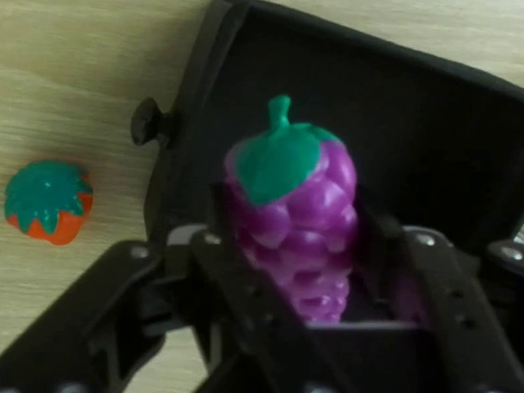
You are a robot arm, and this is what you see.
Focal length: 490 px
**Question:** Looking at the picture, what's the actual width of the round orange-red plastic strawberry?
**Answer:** 4.4 cm.

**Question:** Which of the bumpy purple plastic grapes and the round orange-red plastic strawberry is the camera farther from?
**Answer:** The round orange-red plastic strawberry.

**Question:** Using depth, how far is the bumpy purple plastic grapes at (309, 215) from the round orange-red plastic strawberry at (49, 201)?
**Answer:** 15.0 cm.

